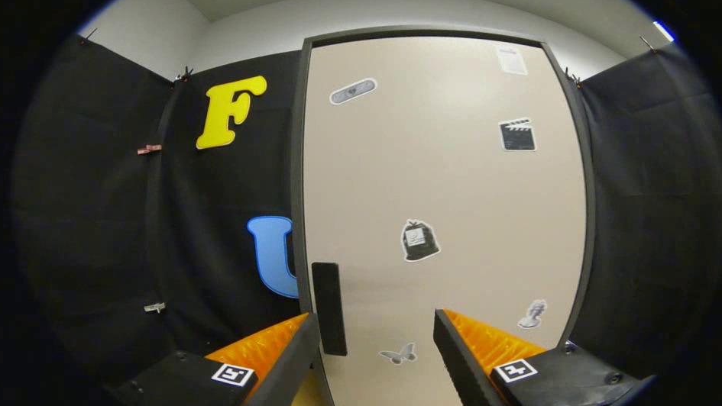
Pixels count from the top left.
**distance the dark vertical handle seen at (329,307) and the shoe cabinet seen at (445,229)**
Best guess: 185 mm.

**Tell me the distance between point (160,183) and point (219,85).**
Close to 534 mm.

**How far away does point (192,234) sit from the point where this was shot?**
744 mm, roughly.

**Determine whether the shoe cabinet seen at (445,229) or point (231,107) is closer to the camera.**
The shoe cabinet seen at (445,229) is in front.

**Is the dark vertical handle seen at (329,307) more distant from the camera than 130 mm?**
yep

